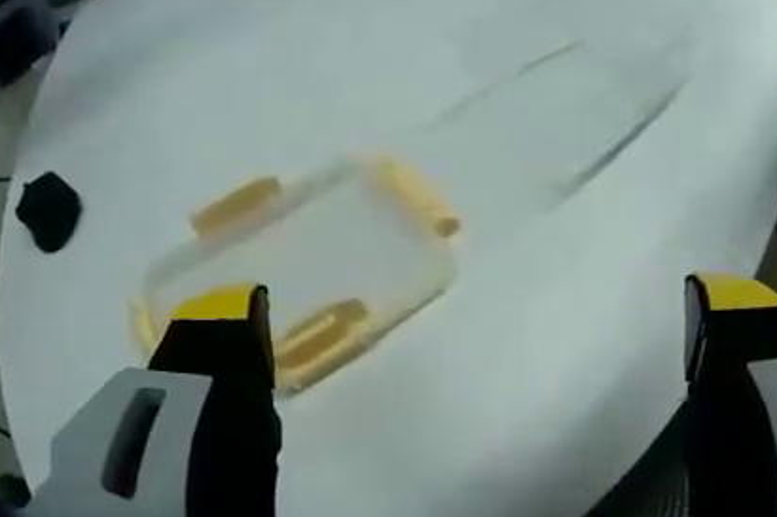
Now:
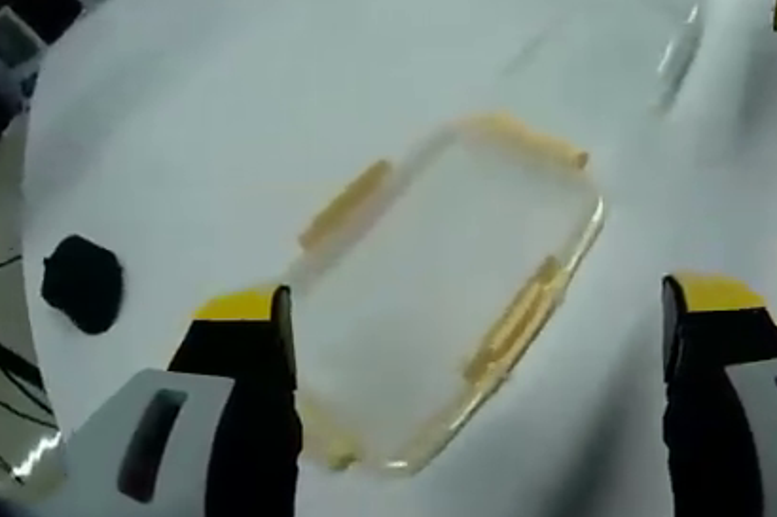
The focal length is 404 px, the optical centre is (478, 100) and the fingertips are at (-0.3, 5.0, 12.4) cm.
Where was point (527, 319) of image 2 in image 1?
[318, 346]
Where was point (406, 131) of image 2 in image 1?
[321, 154]
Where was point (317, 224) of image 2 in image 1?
[208, 213]
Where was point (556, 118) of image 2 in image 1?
[452, 178]
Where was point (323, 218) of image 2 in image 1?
[213, 210]
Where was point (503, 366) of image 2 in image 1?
[292, 378]
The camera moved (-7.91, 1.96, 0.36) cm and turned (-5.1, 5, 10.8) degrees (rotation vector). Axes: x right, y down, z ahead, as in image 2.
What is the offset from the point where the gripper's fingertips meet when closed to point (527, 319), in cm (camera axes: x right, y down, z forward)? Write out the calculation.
In image 1: (318, 346)
Lens distortion: too large to triangulate
Estimated depth ≈ 13.8 cm
Right of the camera ≈ 1.9 cm
Down from the camera ≈ 8.4 cm
Offset = (right, down, depth) - fingertips = (1.9, 8.4, 13.8) - (-0.3, 5.0, 12.4) = (2.2, 3.4, 1.4) cm
If I closed now, would that point be between the fingertips? no
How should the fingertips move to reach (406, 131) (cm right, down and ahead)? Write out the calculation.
In image 1: (321, 154)
Lens distortion: too large to triangulate
Estimated depth ≈ 24.6 cm
Right of the camera = (x - centre x) * depth / focal length = (406 - 478) * 24.6 / 404 = -4.4 cm
Down from the camera = (y - centre y) * depth / focal length = (131 - 100) * 24.6 / 404 = 1.9 cm
Offset = (right, down, depth) - fingertips = (-4.4, 1.9, 24.6) - (-0.3, 5.0, 12.4) = (-4.1, -3.1, 12.2) cm
If I closed now, would that point be between the fingertips? no
